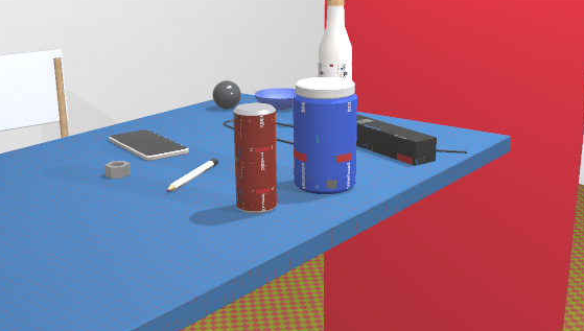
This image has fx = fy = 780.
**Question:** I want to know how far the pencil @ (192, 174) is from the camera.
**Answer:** about 1125 millimeters

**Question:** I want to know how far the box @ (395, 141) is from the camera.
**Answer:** about 1208 millimeters

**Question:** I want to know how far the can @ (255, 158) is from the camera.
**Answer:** about 968 millimeters

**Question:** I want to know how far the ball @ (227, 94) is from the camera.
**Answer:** about 1524 millimeters

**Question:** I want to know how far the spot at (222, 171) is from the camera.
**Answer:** about 1165 millimeters

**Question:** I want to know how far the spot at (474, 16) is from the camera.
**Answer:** about 1685 millimeters

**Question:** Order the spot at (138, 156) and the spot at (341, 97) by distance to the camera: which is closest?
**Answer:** the spot at (341, 97)

